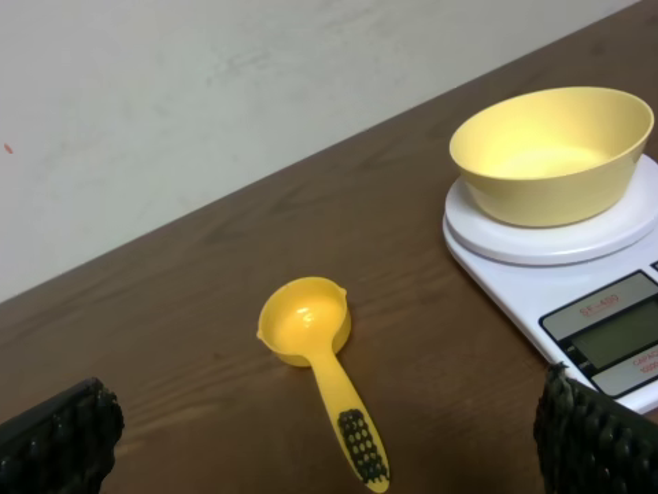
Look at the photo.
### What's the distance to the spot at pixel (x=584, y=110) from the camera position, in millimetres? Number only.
302

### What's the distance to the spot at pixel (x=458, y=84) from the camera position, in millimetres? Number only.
610

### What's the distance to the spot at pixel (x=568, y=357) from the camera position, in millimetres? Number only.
228

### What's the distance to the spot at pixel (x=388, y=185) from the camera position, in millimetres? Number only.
467

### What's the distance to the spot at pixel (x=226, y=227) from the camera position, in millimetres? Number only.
521

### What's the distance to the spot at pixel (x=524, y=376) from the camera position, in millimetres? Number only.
248

